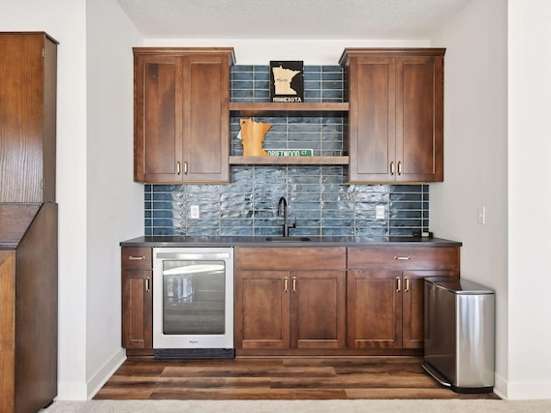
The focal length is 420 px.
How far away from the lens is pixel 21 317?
7.27 ft

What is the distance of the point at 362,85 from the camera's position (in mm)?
3590

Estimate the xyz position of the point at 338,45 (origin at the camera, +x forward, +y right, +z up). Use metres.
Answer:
(3.90, 0.58, 1.48)

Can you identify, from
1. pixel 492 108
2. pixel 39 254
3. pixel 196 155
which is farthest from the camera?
pixel 196 155

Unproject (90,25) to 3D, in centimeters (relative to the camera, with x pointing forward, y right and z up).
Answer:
(266, -117, 115)

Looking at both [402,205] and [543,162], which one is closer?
[543,162]

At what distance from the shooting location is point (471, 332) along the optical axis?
107 inches

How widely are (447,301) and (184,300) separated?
1906 millimetres

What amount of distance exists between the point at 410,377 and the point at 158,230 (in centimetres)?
242

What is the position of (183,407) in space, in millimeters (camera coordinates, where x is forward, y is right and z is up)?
(2504, -547, -1196)

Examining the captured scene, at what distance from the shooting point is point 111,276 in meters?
3.06

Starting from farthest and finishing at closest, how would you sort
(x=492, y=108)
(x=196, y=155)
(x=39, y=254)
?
(x=196, y=155), (x=492, y=108), (x=39, y=254)

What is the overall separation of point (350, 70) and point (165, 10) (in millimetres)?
1568

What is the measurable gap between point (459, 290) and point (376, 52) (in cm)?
204

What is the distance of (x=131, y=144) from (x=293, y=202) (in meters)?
1.51

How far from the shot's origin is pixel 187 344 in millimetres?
3262

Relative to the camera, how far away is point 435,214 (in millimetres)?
3803

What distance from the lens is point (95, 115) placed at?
108 inches

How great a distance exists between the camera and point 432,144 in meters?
3.62

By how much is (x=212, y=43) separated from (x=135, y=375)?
2.87 metres

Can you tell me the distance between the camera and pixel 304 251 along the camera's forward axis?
3.30 metres

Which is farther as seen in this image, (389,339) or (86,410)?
(389,339)

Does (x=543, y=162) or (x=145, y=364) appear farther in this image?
(x=145, y=364)
